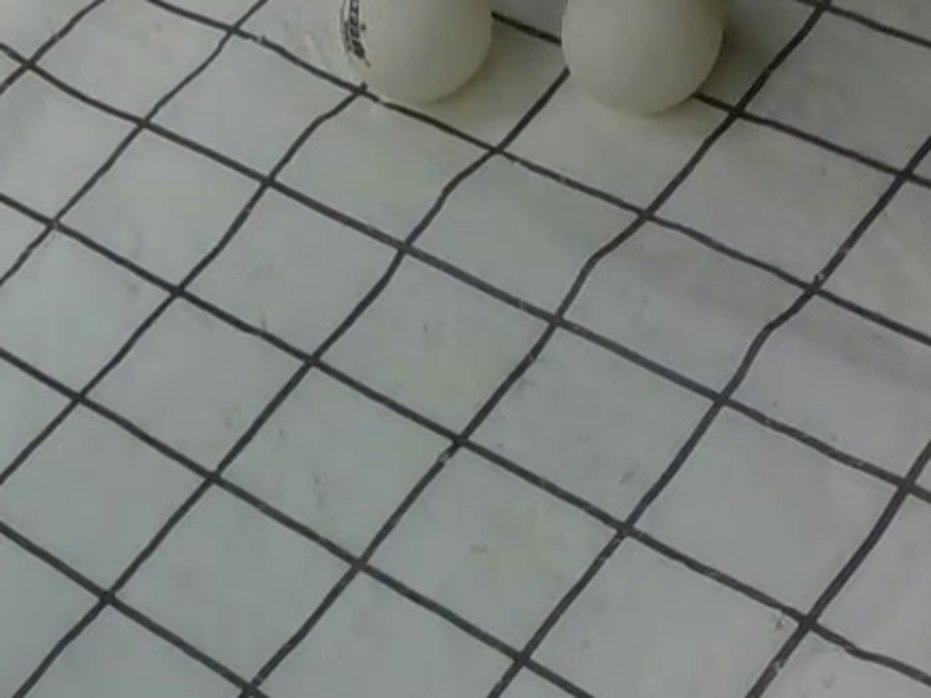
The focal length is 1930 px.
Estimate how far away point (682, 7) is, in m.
0.485
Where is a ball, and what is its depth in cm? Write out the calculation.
Pixel: (637, 26)
Edges: (567, 6), (719, 56)
Size in pixels = √((719 - 567)² + (56 - 6)²) = 160 px
Physical size ≈ 4.1 cm
Depth = focal length · physical size / size in pixels = 1930 · 4.1 / 160 = 49.5 cm
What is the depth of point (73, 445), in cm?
49.7
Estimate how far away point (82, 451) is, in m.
0.494
